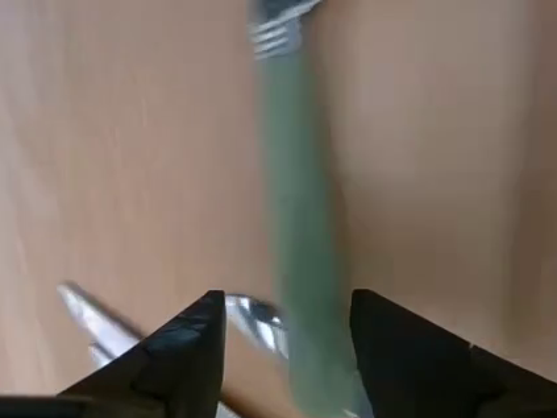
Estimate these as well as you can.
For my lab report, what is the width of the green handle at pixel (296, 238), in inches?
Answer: ~0.7 inches.
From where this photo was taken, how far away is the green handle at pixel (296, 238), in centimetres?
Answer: ~11.8 centimetres.
